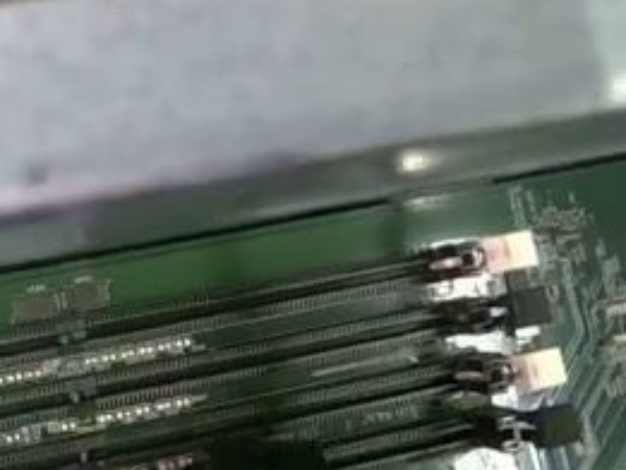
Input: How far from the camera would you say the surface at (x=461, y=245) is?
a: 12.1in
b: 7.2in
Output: b: 7.2in
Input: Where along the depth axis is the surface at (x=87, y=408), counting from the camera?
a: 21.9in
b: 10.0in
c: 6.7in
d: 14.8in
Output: c: 6.7in
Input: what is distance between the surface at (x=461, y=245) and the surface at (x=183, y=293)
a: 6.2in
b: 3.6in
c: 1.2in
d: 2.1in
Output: d: 2.1in
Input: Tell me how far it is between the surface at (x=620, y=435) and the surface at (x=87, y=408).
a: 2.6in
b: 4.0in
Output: b: 4.0in
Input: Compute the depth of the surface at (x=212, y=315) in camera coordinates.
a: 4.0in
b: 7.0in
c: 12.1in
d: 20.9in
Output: b: 7.0in
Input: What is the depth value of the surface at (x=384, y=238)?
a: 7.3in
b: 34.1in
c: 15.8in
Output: a: 7.3in
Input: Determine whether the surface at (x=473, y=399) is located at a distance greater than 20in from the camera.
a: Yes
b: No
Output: b: No
